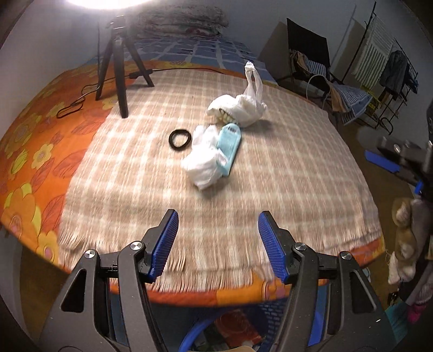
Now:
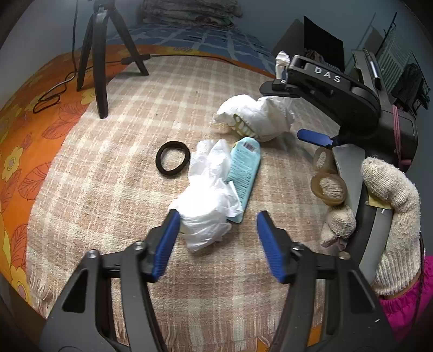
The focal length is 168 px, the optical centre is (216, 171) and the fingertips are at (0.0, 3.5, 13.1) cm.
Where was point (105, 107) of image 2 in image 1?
[126, 110]
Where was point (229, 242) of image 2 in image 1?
[220, 186]
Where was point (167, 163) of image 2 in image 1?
[177, 142]
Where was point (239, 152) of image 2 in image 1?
[224, 133]
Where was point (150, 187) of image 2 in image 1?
[166, 156]
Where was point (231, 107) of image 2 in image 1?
[217, 104]
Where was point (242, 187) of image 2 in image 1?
[227, 154]
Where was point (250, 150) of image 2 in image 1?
[233, 132]
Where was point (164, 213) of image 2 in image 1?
[176, 171]
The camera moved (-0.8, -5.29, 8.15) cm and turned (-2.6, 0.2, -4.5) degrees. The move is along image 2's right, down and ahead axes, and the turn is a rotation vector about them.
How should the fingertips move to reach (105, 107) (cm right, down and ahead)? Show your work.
Same point in image 1: (126, 110)
Lens distortion: too large to triangulate
Depth by eye ≈ 18.1 cm
Right of the camera ≈ -15.4 cm
Down from the camera ≈ -8.8 cm
From the fingertips = (right, down, depth) - fingertips = (-15.4, -8.8, 18.1) - (0.0, 3.5, 13.1) = (-15.4, -12.3, 5.0) cm
Between the fingers? no
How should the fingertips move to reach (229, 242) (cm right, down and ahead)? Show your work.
Same point in image 1: (220, 186)
Lens distortion: small
With the camera's turn undone = (220, 186) rotated by (2.6, -0.2, 4.5) degrees = (219, 179)
Parallax in y = 179 - 242 = -63 px
Pixels from centre = 179 - 171 = 8 px
Depth = (focal length × move down - pixels from centre × move ahead) / parallax = (168 × (-5.29) - 8 × 8.15) / (-63) = (-888.72 - 65.2) / (-63) = -953.92 / (-63) = 15.1 cm
Right of the camera ≈ 1.2 cm
Down from the camera ≈ 6.8 cm
From the fingertips = (right, down, depth) - fingertips = (1.2, 6.8, 15.1) - (0.0, 3.5, 13.1) = (1.2, 3.3, 2.0) cm
Between the fingers? no
